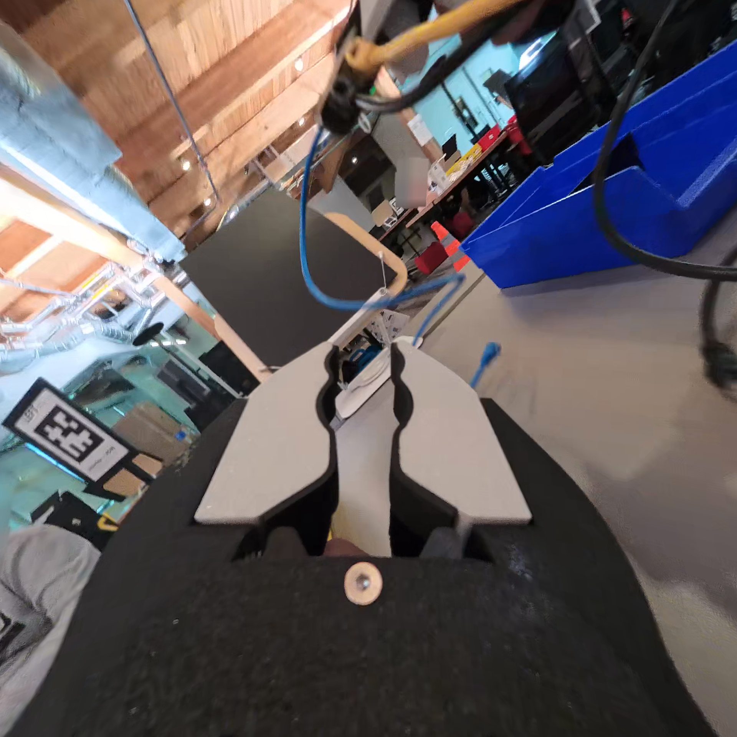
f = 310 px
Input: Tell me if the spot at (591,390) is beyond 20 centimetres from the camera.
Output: yes
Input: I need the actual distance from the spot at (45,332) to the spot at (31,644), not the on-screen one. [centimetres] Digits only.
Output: 478.8
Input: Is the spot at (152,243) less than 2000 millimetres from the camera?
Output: no
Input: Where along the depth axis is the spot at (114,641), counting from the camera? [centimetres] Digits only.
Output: 4.6
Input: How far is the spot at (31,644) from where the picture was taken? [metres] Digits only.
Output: 0.779
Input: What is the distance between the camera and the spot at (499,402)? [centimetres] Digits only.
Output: 32.0
